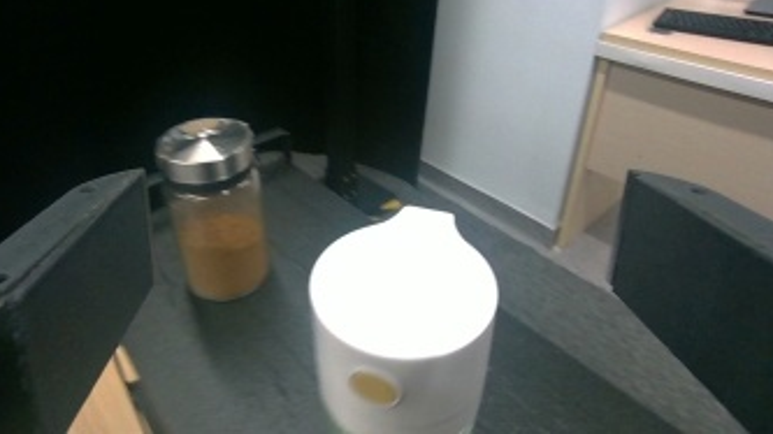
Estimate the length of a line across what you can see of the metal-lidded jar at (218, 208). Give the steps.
Real size ≈ 8.6 cm
Endpoints: (172, 216), (259, 202)
Size in pixels = √((259 − 172)² + (216 − 202)²) = 88 px
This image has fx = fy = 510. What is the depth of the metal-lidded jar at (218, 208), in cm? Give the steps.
Depth = focal length × real size ÷ size in pixels = 510 × 8.6 ÷ 88 = 49.8 cm
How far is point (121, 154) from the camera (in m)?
1.285
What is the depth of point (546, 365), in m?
0.500
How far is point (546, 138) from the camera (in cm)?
163.1
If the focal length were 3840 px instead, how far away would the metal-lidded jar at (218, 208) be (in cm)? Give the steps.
Depth = focal length × real size ÷ size in pixels = 3840 × 8.6 ÷ 88 = 375.3 cm
